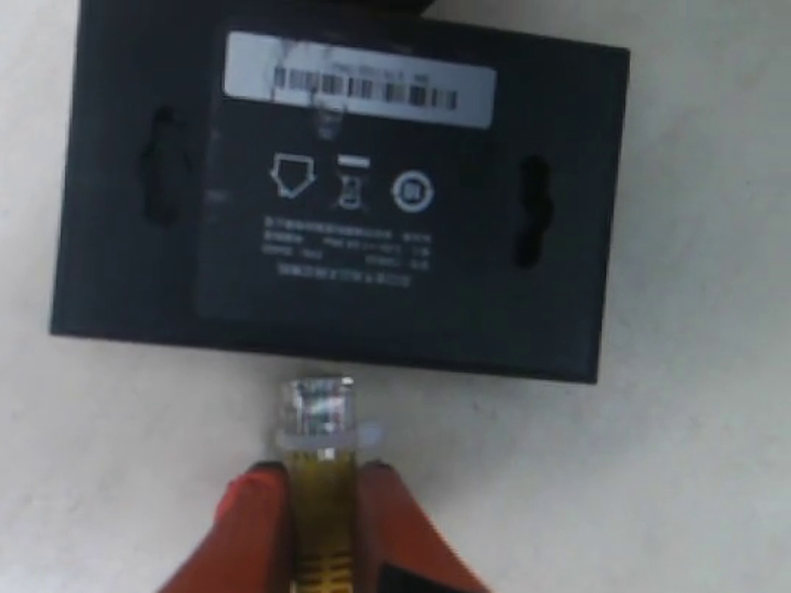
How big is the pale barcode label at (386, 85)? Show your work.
True size ≈ 3.8 cm
Edges: (226, 63), (492, 101)
Size in the image = √((492 - 226)² + (101 - 63)²) = 269 px
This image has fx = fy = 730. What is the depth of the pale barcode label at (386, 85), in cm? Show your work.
Depth = focal length × true size / size in the image = 730 × 3.8 / 269 = 10.3 cm
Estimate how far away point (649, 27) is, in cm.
13.6
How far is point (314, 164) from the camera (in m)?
0.102
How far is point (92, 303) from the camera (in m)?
0.100
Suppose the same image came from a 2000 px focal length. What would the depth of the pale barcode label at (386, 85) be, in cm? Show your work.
Depth = focal length × true size / size in the image = 2000 × 3.8 / 269 = 28.3 cm
